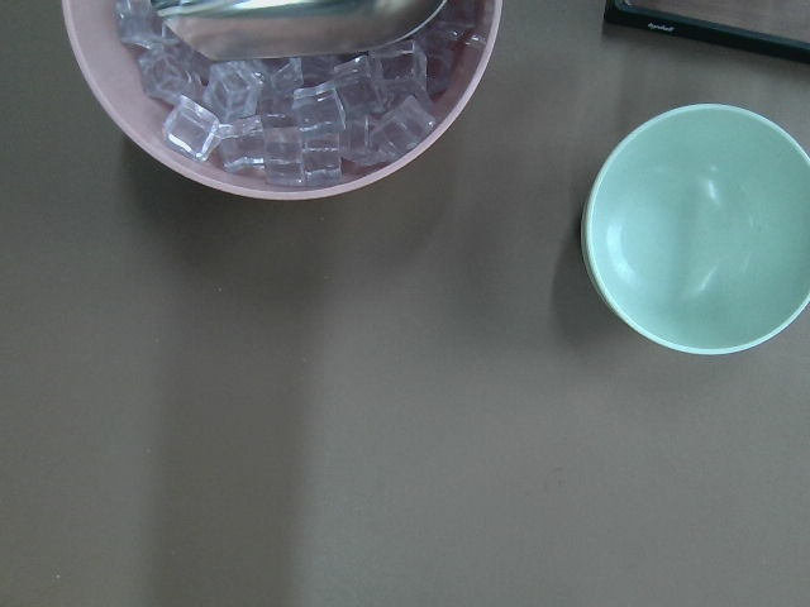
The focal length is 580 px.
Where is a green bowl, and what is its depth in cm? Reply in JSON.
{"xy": [696, 221], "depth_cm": 36.4}
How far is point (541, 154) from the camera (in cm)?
36.8
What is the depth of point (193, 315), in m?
0.359
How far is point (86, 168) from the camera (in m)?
0.355
